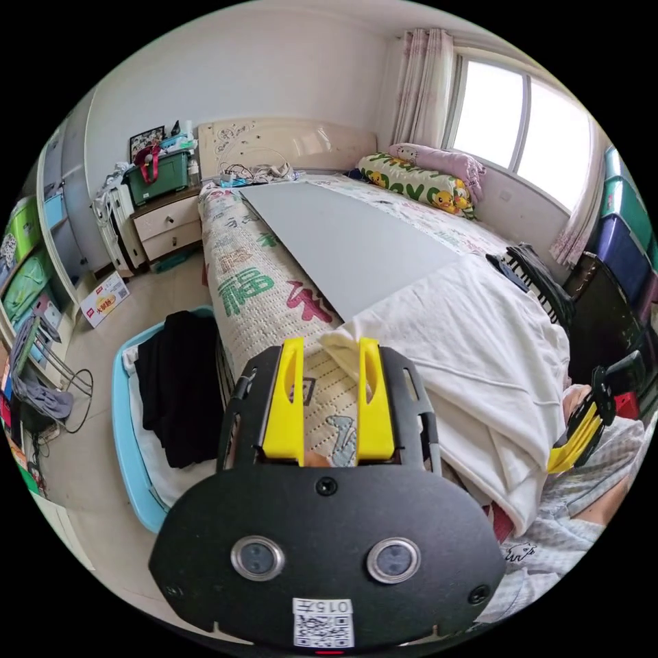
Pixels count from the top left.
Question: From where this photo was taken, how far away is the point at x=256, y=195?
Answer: approximately 92.4 cm

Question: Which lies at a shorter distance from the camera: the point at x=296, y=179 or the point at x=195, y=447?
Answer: the point at x=195, y=447

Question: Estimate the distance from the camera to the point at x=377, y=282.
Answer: approximately 38.7 cm

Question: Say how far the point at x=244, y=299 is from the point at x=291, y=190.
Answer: approximately 112.0 cm

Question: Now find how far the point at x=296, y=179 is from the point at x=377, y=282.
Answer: approximately 180.5 cm

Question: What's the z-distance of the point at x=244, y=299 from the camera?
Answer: approximately 35.6 cm

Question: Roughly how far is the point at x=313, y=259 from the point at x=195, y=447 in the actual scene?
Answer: approximately 58.3 cm

